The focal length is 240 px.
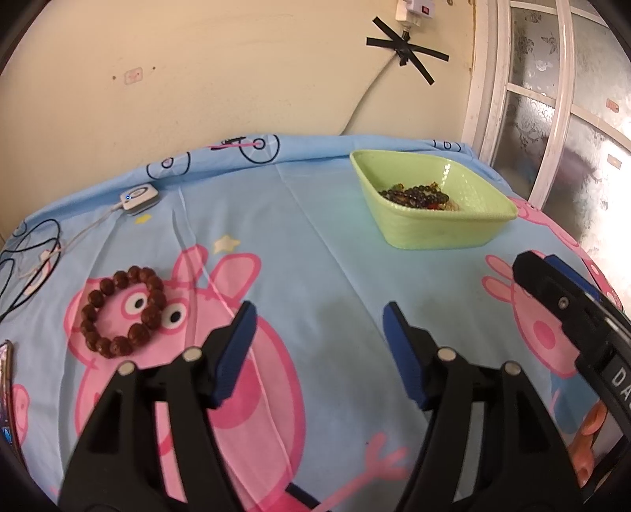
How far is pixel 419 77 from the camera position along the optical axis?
404mm

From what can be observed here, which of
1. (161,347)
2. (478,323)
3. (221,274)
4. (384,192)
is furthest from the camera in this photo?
(384,192)

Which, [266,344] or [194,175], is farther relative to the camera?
[194,175]

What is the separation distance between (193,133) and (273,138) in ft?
0.47

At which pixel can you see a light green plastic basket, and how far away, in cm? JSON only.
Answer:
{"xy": [434, 232], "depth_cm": 20.5}

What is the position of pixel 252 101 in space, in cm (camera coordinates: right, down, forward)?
(-11.0, -25.3, 34.6)

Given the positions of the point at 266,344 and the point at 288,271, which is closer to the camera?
the point at 266,344

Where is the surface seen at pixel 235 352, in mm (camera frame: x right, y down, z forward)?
(-32, 41, 87)

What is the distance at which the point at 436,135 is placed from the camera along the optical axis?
1.685ft

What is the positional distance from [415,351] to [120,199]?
0.43 meters

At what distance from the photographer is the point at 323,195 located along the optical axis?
30.7 cm

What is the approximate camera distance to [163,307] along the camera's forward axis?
0.16m

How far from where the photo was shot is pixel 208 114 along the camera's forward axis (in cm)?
33.1

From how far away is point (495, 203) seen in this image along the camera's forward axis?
23.2 centimetres

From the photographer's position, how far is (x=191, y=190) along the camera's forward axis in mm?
320

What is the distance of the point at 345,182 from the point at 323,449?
0.32m

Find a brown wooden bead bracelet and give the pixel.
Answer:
(123, 312)

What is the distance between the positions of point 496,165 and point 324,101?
526 millimetres

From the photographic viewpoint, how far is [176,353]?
135mm
